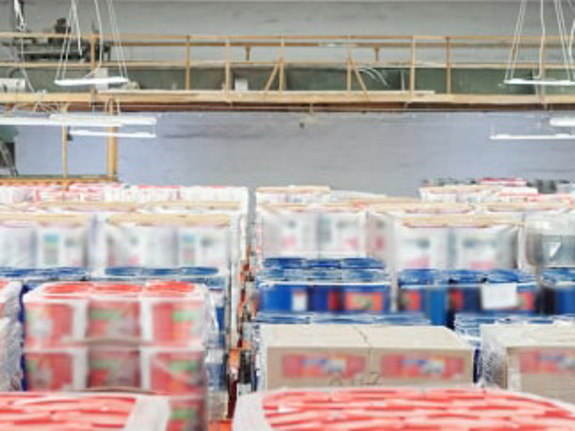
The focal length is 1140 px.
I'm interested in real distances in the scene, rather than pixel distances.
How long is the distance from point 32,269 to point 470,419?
6085mm

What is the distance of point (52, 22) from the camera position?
28.0 m

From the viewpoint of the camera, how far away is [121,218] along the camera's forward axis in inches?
413

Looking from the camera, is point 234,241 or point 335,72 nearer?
point 234,241

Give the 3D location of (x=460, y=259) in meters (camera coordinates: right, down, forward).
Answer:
(1.52, 0.38, 10.00)

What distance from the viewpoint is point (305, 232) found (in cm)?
1154

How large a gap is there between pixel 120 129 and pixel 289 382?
2174cm

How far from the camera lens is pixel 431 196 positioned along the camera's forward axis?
57.2ft

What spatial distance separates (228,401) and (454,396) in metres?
4.01

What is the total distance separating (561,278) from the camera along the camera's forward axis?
26.6 ft

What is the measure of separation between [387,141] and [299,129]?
6.99 ft

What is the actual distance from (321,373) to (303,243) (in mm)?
6694

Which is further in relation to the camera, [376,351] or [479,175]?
[479,175]

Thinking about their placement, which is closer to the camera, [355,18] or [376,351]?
[376,351]

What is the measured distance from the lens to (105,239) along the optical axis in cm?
1026

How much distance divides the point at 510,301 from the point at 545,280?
1.84ft

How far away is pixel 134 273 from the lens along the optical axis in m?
8.20

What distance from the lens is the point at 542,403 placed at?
147 inches

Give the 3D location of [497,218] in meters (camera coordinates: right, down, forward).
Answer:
(2.06, 0.03, 11.17)

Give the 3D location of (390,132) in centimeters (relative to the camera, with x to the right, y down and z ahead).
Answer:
(250, -200, 2756)

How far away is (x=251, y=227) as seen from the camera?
20124 millimetres

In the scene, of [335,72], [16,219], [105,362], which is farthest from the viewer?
[335,72]

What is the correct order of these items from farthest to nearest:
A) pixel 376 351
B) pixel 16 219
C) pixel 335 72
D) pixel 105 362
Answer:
pixel 335 72
pixel 16 219
pixel 105 362
pixel 376 351
